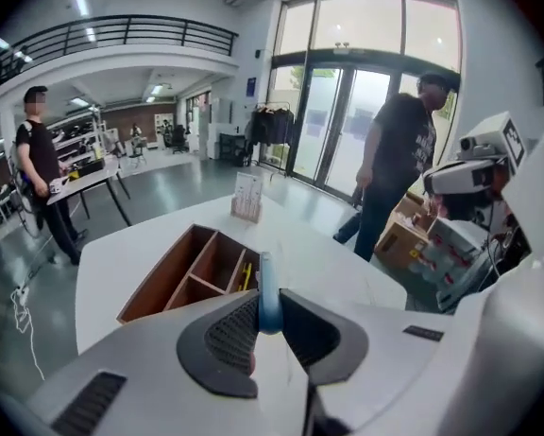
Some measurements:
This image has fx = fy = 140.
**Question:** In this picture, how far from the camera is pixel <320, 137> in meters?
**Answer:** 2.52 m or so.

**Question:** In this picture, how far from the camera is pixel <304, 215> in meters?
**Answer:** 2.05 m or so.

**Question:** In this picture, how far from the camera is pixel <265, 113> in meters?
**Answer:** 2.48 m or so.

